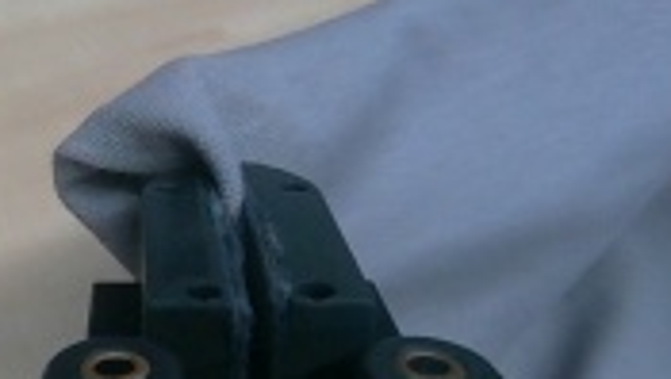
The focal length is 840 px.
Looking at the spot at (331,342) and the spot at (9,1), the camera sits closer to the spot at (331,342).
In this image, the depth of the spot at (109,354) is roughly 7.2 centimetres.
The distance between the lens and the spot at (247,327) is 8.4 centimetres.
As for the spot at (197,139) and the spot at (339,323), the farther away is the spot at (197,139).
The distance from the camera to the spot at (358,346) is 8.0 centimetres.
